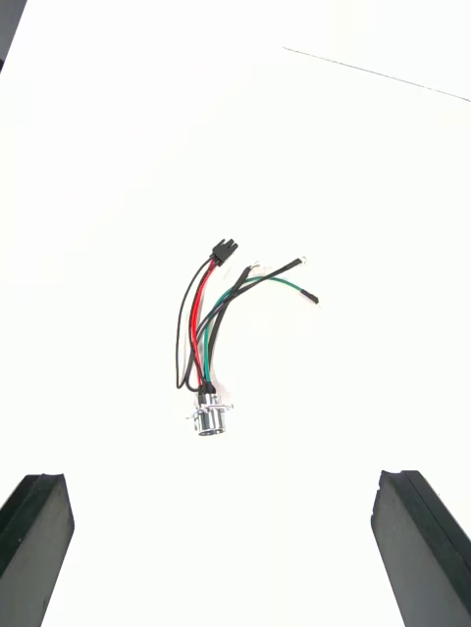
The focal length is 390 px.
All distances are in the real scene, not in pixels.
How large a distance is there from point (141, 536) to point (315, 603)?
6.11 inches

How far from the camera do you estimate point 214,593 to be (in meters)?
0.311

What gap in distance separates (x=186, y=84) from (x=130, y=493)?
38.7 centimetres

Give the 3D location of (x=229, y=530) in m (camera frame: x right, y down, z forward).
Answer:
(-0.003, 0.184, 0.320)

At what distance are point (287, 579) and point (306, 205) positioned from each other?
0.334 m

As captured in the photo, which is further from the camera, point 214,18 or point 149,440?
point 214,18

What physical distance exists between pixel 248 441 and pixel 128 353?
0.426ft

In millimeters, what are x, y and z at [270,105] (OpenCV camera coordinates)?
(39, -210, 387)

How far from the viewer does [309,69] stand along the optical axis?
397mm

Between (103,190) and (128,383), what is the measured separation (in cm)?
18.0

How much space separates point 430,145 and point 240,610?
47.1 cm

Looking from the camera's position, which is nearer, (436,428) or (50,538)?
(50,538)

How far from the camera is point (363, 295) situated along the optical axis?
14.32 inches

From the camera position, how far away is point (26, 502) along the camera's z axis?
0.291 ft

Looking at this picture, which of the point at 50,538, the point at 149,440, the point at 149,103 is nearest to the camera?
the point at 50,538

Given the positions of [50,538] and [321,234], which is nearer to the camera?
[50,538]

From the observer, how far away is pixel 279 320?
352mm

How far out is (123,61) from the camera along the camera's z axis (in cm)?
38.1

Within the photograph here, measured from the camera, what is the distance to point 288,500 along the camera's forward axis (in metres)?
0.328

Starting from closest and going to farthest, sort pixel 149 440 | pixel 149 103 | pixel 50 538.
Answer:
pixel 50 538, pixel 149 440, pixel 149 103

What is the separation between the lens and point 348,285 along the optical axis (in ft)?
1.194

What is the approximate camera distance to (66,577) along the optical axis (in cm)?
30.3

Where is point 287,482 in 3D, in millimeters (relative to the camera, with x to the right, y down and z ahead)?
(48, 147, 330)
